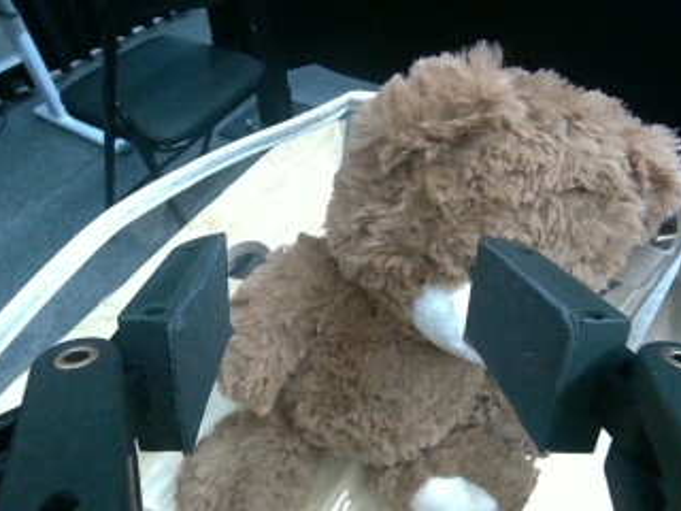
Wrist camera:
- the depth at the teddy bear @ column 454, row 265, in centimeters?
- ~17.8 centimetres
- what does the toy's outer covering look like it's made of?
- It looks like soft, shaggy plush fabric.
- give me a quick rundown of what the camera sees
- A brown plush bear with a white muzzle sits on a light surface, with two dark gripper jaws in front of it. A black chair stands on a grey floor in the background, and the area behind is dark.
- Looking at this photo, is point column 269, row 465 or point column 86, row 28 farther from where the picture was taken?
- point column 86, row 28
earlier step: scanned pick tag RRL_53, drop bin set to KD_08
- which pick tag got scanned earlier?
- RRL_53
